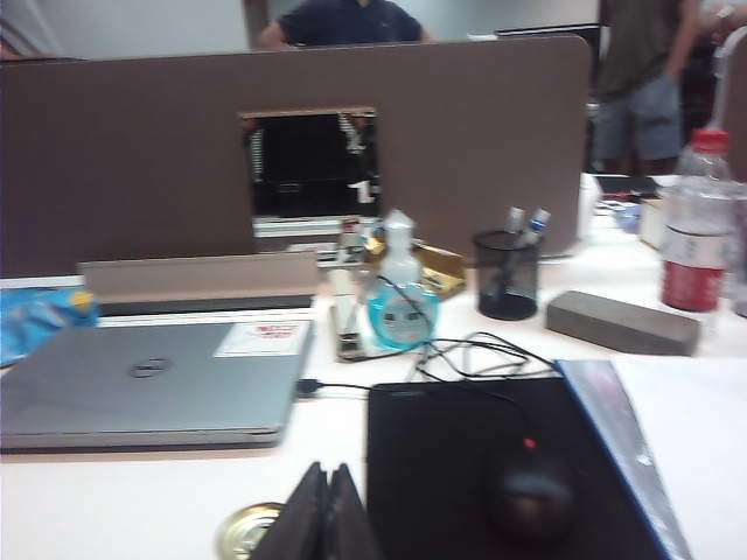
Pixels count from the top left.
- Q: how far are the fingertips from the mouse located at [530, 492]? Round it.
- 12 in
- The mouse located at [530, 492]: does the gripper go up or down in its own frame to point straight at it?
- down
